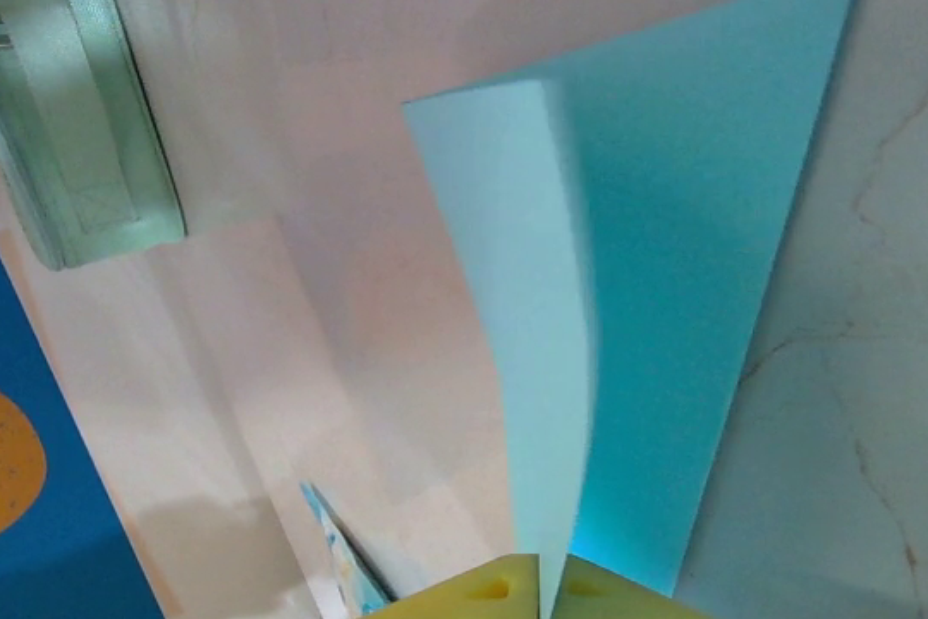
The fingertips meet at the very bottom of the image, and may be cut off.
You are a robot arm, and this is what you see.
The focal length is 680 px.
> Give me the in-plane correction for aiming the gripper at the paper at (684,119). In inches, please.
Right: 0.8 in, then up: 2.3 in.
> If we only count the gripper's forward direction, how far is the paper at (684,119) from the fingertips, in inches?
About 1.2 in.
